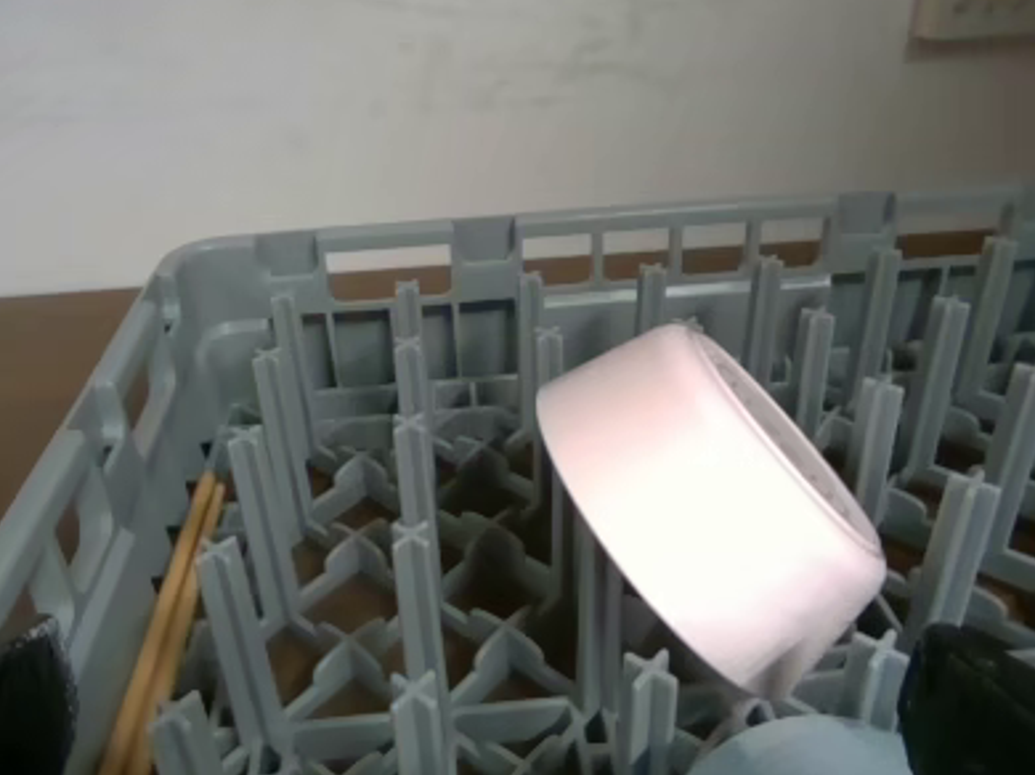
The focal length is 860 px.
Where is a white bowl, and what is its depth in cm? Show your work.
Location: (728, 521)
Edge pixels: (591, 361), (831, 644)
Span in the image = √((831 - 591)² + (644 - 361)²) = 371 px
Real span ≈ 10.2 cm
Distance = focal length · real span / span in the image = 860 · 10.2 / 371 = 23.6 cm
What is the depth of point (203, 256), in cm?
40.5
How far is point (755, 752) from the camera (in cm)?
16.7
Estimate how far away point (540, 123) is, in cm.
59.4
